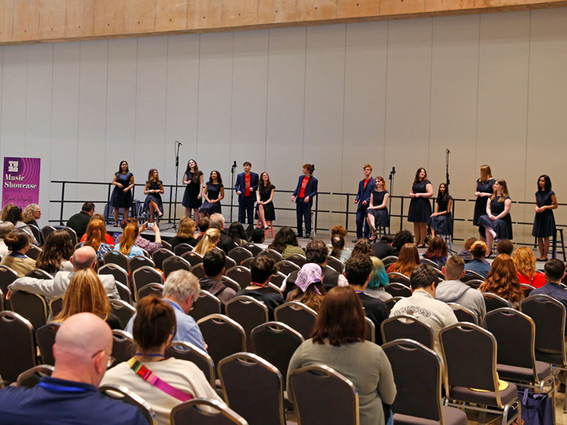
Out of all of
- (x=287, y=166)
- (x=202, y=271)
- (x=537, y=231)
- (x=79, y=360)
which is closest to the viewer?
(x=79, y=360)

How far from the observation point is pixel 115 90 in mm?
15523

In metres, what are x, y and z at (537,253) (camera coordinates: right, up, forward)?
(4.43, -0.71, 10.72)

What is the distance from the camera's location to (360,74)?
13148mm

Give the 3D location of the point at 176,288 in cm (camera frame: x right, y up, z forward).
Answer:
(-56, -40, 324)

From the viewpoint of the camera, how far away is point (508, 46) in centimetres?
1185

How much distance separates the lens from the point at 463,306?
4.15 m

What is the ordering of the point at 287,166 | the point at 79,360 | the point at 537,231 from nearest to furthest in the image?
1. the point at 79,360
2. the point at 537,231
3. the point at 287,166

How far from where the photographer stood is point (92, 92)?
1570cm

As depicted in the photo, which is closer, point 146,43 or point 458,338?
point 458,338

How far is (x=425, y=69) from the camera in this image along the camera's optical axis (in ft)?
41.2

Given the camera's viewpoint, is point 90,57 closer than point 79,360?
No

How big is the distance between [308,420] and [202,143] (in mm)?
12502

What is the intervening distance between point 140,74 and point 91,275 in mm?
12921

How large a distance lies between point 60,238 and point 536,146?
9630 millimetres

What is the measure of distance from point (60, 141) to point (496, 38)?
428 inches

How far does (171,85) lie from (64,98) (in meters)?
3.14

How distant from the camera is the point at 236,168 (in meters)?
14.4

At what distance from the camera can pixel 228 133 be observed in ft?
47.5

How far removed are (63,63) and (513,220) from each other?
38.2 ft

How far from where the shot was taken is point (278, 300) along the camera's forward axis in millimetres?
4148

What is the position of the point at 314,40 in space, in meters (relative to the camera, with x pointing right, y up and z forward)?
(0.68, 3.77, 13.51)

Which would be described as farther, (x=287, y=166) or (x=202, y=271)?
(x=287, y=166)
